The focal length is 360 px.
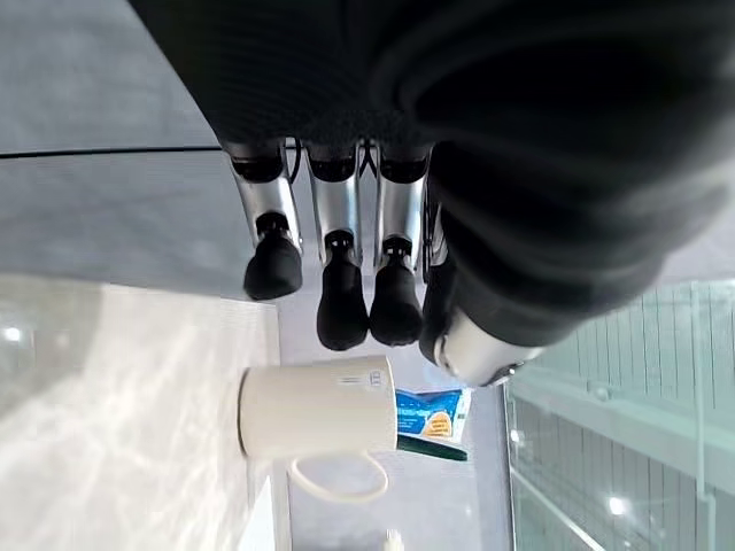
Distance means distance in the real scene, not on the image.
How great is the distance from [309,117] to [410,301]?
7.1 centimetres

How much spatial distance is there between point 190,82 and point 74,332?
0.331 feet

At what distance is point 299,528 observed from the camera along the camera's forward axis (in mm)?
557

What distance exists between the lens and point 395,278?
5.26 inches

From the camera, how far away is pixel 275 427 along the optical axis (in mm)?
315

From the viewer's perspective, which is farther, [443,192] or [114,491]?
[114,491]

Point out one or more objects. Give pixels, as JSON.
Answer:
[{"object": "grey marbled table", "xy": [128, 426]}, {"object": "blue toothpaste tube", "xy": [431, 417]}, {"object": "cream cup", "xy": [316, 406]}, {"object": "plain grey wall", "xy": [105, 212]}]

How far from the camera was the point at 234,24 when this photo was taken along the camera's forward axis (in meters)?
0.055

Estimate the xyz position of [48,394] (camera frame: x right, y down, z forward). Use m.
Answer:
(-0.100, 0.030, 0.110)

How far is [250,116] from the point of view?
0.073 meters

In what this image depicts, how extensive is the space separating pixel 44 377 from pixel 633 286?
155mm

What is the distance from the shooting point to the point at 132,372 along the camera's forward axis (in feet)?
0.507

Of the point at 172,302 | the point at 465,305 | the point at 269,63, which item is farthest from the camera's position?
the point at 172,302

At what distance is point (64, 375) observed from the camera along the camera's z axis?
0.116 metres

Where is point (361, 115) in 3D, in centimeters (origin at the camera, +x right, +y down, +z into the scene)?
(-0.3, -3.4, 6.7)

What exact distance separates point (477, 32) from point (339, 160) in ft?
0.289

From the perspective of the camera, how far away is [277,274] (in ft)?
0.438
